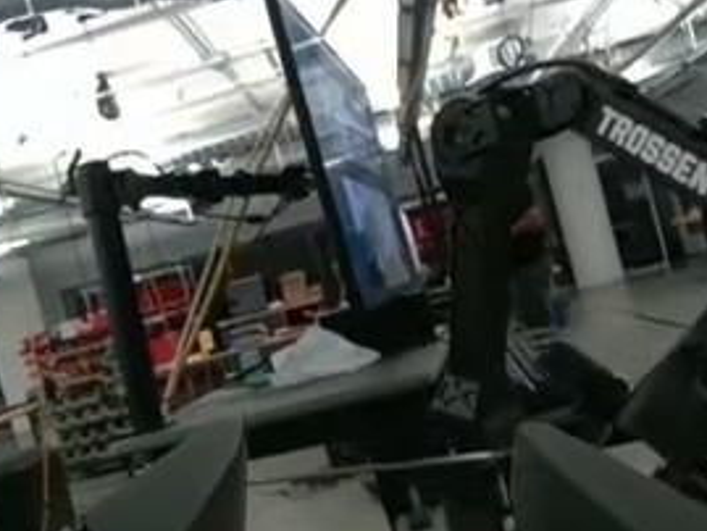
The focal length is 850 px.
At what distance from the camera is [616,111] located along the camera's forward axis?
2.013ft

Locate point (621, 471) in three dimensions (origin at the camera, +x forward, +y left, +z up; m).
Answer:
(0.089, -0.028, -0.022)

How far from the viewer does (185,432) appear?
109.5cm

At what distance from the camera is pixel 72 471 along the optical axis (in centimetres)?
364.7

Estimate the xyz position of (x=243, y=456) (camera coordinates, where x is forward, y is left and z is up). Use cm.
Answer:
(9.8, 1.3, -2.2)

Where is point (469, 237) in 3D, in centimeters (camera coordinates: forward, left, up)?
(69.7, -9.2, 2.1)

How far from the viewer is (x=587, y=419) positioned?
68.2cm

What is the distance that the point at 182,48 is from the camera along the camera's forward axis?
4.96 meters

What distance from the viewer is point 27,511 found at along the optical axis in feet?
11.64

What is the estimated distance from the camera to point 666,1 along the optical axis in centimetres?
492.3

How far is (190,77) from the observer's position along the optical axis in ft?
16.44

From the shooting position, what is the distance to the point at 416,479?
80.0 cm
